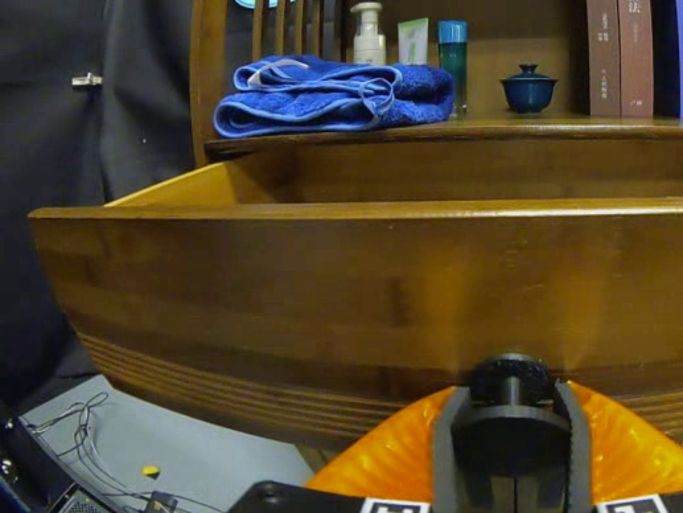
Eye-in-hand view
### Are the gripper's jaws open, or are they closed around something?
Closed around a drawer knob

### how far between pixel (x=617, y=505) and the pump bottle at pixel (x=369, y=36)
59 centimeters

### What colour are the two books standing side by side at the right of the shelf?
Reddish brown

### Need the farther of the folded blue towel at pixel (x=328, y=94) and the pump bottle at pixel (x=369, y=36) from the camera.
The pump bottle

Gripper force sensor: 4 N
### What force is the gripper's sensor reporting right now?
The gripper force sensor reads 4 N.

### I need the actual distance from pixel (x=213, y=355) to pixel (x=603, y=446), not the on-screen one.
15 centimeters

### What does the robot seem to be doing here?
Opening or closing a drawer

